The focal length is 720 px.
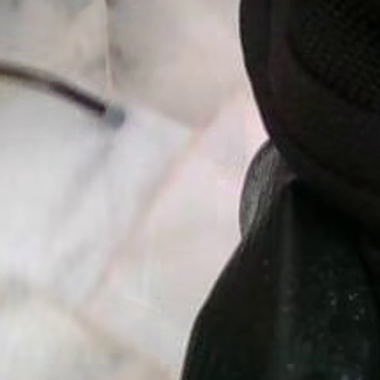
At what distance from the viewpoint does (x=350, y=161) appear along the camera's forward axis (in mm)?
62

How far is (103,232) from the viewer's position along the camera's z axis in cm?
93.2

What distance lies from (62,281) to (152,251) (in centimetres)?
11.1

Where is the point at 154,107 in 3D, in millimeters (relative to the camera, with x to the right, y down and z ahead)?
(-46, -114, 997)

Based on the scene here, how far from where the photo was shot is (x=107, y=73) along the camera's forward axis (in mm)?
1046

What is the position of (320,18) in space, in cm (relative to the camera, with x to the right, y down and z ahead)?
(1.1, -1.5, 6.1)

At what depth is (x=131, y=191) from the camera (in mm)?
949

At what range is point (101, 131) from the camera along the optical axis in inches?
39.46

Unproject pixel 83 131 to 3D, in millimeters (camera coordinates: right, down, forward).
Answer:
(-139, -81, 1010)

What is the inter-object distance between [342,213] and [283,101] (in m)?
0.012

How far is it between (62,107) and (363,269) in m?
1.003

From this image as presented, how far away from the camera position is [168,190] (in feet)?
3.061

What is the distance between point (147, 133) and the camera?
38.55 inches

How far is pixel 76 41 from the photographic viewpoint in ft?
3.586

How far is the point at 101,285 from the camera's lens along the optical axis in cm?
90.1
